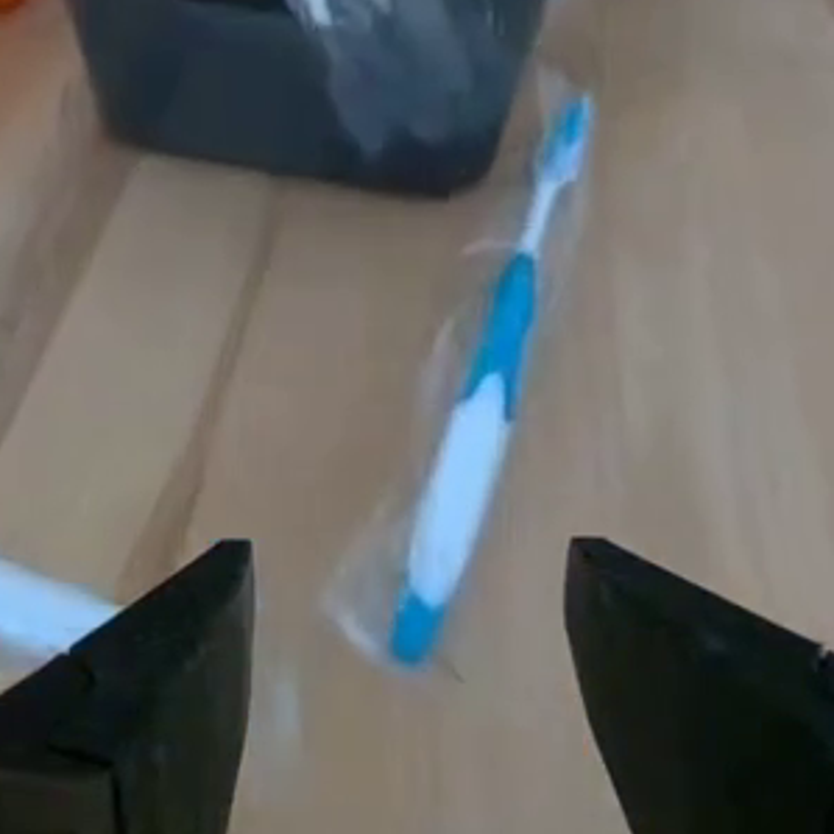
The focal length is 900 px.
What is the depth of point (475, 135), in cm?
25.2
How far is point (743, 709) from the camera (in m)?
0.069
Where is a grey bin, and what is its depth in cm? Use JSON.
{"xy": [313, 40], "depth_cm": 23.2}
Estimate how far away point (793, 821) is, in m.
0.063
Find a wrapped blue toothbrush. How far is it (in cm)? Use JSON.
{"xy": [478, 444], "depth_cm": 20.7}
